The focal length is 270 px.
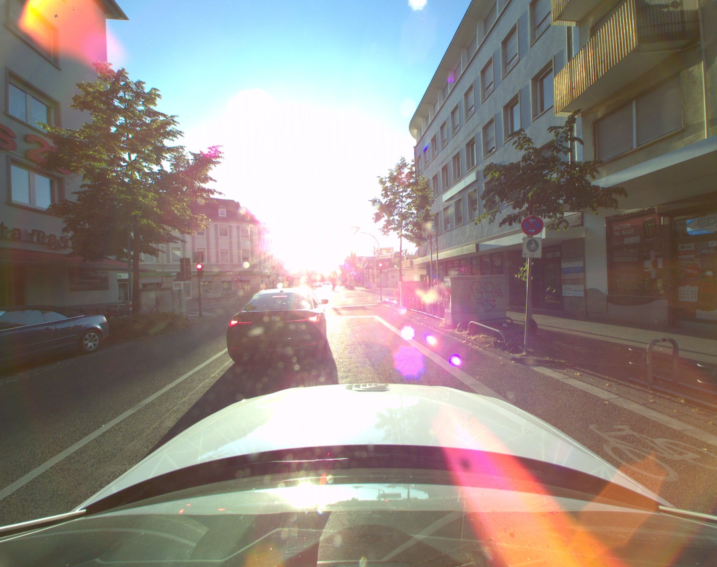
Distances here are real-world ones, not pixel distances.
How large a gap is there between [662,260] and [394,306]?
1136 cm

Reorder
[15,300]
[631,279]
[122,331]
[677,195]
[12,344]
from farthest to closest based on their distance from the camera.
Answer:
[15,300], [122,331], [631,279], [677,195], [12,344]

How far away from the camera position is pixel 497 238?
38.0 feet

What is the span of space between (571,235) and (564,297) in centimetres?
240

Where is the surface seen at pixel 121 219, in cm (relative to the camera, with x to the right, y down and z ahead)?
(-915, -233, 1016)

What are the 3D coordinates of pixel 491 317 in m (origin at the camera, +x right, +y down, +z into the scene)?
(4.03, 1.11, 8.42)

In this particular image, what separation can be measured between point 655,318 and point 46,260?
19148 millimetres

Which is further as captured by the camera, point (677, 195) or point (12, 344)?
point (677, 195)

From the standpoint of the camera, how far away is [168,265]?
3569 cm

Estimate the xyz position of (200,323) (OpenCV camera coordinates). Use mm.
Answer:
(-7637, 1922, 12609)

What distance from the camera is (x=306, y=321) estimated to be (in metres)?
4.81

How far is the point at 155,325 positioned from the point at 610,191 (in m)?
13.5

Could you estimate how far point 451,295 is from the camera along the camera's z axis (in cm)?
885

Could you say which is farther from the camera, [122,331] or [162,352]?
[122,331]

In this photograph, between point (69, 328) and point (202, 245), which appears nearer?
point (69, 328)

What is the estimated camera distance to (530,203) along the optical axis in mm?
5977

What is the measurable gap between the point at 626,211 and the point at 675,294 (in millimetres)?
2609

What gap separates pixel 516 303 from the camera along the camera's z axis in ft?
43.7

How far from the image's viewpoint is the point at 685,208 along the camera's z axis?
21.2 ft

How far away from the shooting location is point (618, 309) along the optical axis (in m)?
8.38

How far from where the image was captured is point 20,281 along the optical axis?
31.6 ft

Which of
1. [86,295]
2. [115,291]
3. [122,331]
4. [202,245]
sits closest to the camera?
[122,331]

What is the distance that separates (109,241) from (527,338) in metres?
14.0
